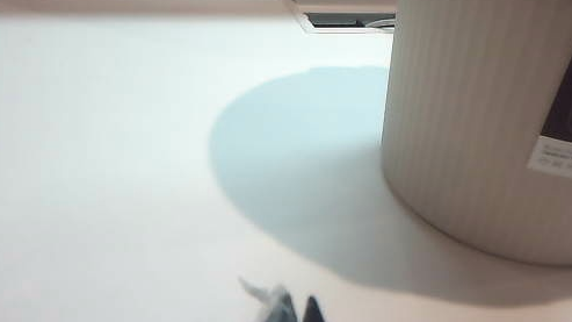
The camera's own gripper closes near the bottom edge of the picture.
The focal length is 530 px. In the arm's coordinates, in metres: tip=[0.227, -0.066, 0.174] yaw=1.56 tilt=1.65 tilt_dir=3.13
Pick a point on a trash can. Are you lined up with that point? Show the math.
Trash can: at (523, 104)
Going straight down, the gripper lands: below the picture
Gap right in the picture ≈ 0.102 m
Gap up in the picture ≈ 0.176 m
Picture right, in the arm's axes = (cos(yaw), sin(yaw)) = (cos(1.56), sin(1.56)) = (0.011, 1.000)
Picture up, in the arm's axes = (-sin(yaw), cos(yaw)) = (-1.000, 0.011)
Move = gap right · picture right + gap up · picture up = 0.102 · (0.011, 1.000) + 0.176 · (-1.000, 0.011) = (-0.175, 0.104) m
Target = tip + move = (0.227, -0.066) + (-0.175, 0.104) = (0.052, 0.038) m
Distance to move = √((-0.175)² + 0.104²) = 0.204 m
Lined up (within 0.02 m)? 0.204 ≥ 0.02, so no
